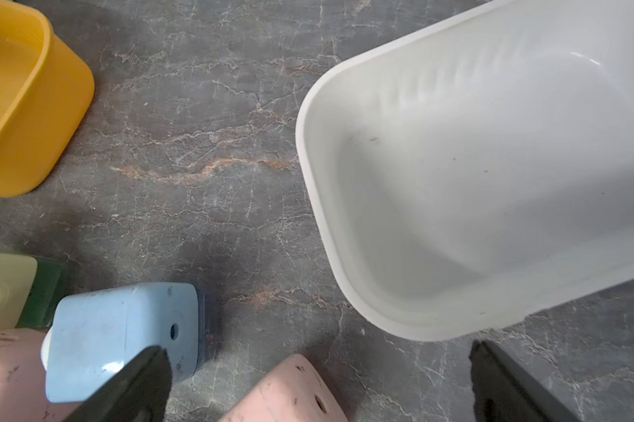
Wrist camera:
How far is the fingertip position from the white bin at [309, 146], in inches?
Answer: 5.3 inches
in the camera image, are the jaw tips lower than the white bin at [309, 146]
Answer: yes
